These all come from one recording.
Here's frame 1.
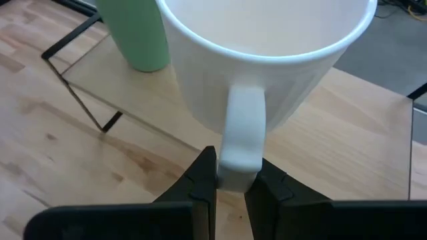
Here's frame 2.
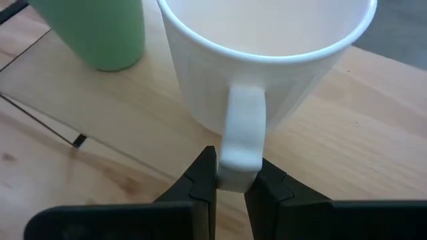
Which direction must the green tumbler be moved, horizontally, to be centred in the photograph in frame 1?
Right
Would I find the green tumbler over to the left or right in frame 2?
Left
